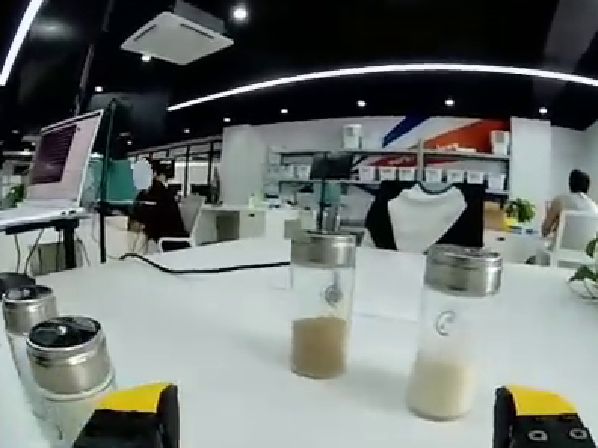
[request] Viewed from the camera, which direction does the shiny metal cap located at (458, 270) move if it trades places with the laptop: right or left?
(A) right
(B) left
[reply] B
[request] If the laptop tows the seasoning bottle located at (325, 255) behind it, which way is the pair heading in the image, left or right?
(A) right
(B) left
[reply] B
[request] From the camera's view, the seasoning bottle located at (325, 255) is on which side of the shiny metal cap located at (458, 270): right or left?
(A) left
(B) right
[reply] A
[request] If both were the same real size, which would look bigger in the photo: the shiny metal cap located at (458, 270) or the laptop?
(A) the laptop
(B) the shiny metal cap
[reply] B
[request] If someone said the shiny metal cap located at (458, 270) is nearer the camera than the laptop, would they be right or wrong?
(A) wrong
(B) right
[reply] B
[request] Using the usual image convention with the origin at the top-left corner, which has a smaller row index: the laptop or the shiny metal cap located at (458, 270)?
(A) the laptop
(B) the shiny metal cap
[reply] A
